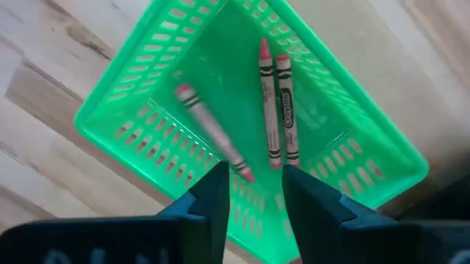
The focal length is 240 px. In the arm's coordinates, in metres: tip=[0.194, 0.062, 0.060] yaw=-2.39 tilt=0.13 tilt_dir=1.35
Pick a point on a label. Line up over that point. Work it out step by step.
Label: at (286, 94)
Going straight down, the gripper lands at: (264, 122)
Offset right in the image ≈ 0.014 m
Offset up in the image ≈ 0.019 m
Image right, in the arm's axes = (cos(yaw), sin(yaw)) = (cos(-2.39), sin(-2.39)) = (-0.731, -0.683)
Image up, in the arm's axes = (-sin(yaw), cos(yaw)) = (0.683, -0.731)
Move = offset right × image right + offset up × image up = 0.014 × (-0.731, -0.683) + 0.019 × (0.683, -0.731) = (0.003, -0.023) m
New position = tip + move = (0.194, 0.062) + (0.003, -0.023) = (0.197, 0.039) m
Length of the move = √(0.003² + (-0.023)²) = 0.023 m
Lined up already (within 0.02 m)? 0.023 ≥ 0.02, so no
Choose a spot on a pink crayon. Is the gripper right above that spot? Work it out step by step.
Pink crayon: at (266, 67)
Going straight down, the gripper lands at: (264, 122)
Offset right in the image ≈ -0.001 m
Offset up in the image ≈ 0.037 m
Image right, in the arm's axes = (cos(yaw), sin(yaw)) = (cos(-2.39), sin(-2.39)) = (-0.731, -0.683)
Image up, in the arm's axes = (-sin(yaw), cos(yaw)) = (0.683, -0.731)
Move = offset right × image right + offset up × image up = -0.001 × (-0.731, -0.683) + 0.037 × (0.683, -0.731) = (0.026, -0.026) m
New position = tip + move = (0.194, 0.062) + (0.026, -0.026) = (0.220, 0.036) m
Length of the move = √(0.026² + (-0.026)²) = 0.037 m
Lined up (within 0.02 m)? 0.037 ≥ 0.02, so no
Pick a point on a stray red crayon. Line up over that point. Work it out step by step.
Stray red crayon: at (188, 97)
Going straight down, the gripper lands at: (264, 122)
Offset right in the image ≈ -0.054 m
Offset up in the image ≈ 0.016 m
Image right, in the arm's axes = (cos(yaw), sin(yaw)) = (cos(-2.39), sin(-2.39)) = (-0.731, -0.683)
Image up, in the arm's axes = (-sin(yaw), cos(yaw)) = (0.683, -0.731)
Move = offset right × image right + offset up × image up = -0.054 × (-0.731, -0.683) + 0.016 × (0.683, -0.731) = (0.050, 0.025) m
New position = tip + move = (0.194, 0.062) + (0.050, 0.025) = (0.244, 0.087) m
Length of the move = √(0.050² + 0.025²) = 0.056 m
Lined up already (within 0.02 m)? 0.056 ≥ 0.02, so no
